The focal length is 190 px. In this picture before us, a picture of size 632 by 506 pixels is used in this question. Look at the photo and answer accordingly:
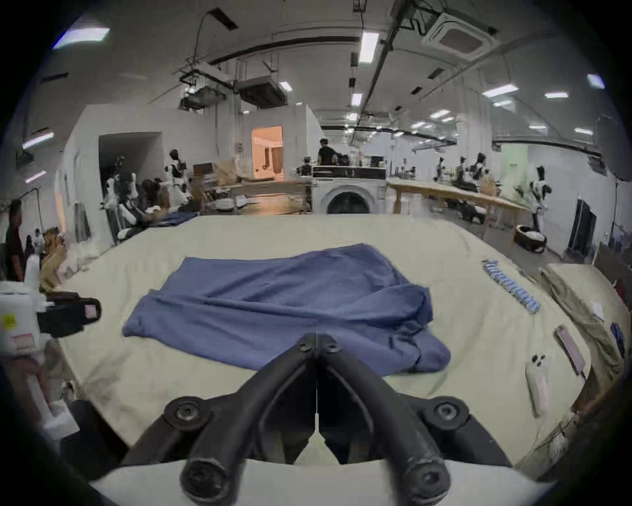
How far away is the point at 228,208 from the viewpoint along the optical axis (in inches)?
142.27

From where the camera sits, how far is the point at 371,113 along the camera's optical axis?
19.779 feet

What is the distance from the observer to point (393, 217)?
0.962 metres

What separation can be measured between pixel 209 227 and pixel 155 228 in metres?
0.478

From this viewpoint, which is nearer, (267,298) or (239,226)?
(267,298)

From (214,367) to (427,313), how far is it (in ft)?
1.123

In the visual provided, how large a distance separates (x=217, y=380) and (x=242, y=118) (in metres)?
7.174

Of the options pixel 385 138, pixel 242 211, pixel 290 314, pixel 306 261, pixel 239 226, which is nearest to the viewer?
pixel 290 314

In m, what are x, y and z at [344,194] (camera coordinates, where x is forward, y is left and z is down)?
(1.399, -0.218, -0.459)

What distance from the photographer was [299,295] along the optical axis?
37.0cm

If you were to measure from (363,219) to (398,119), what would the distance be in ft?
26.235

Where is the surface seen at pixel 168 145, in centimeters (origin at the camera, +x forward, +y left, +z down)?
(327.3, 381.7, -278.6)

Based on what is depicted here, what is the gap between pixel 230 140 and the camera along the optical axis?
15.954 feet

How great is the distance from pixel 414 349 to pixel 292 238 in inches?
22.16

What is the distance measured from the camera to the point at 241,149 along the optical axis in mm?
5496

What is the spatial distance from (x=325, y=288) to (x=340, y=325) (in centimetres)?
10.6

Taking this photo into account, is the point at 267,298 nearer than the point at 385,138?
Yes

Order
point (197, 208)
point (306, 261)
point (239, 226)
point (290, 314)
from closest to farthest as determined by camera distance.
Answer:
point (290, 314) → point (306, 261) → point (239, 226) → point (197, 208)

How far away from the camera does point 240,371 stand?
0.725 ft

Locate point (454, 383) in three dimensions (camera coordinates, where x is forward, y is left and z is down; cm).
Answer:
(17.8, -20.2, 19.0)

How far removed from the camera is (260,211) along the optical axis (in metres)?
1.769

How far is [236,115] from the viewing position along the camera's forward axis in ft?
15.599

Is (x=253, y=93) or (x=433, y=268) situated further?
(x=253, y=93)
